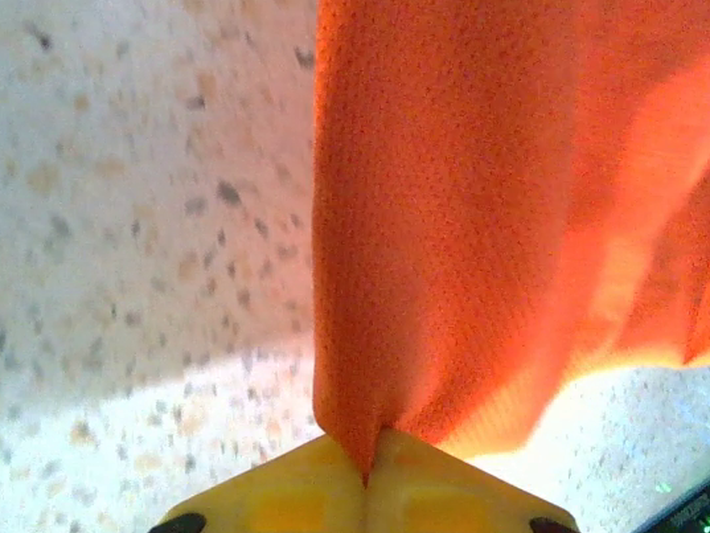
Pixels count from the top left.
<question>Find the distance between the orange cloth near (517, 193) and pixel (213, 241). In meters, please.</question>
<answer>That's roughly 0.060 m.</answer>
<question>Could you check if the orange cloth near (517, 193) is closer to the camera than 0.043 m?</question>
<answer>Nope</answer>
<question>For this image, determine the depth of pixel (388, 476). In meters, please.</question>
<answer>That's 0.072 m.</answer>
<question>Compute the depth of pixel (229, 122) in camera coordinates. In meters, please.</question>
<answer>Roughly 0.084 m.</answer>
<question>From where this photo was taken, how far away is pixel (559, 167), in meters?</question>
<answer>0.110 m or so.</answer>
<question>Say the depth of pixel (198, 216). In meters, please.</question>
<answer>The camera is 0.088 m from pixel (198, 216).</answer>
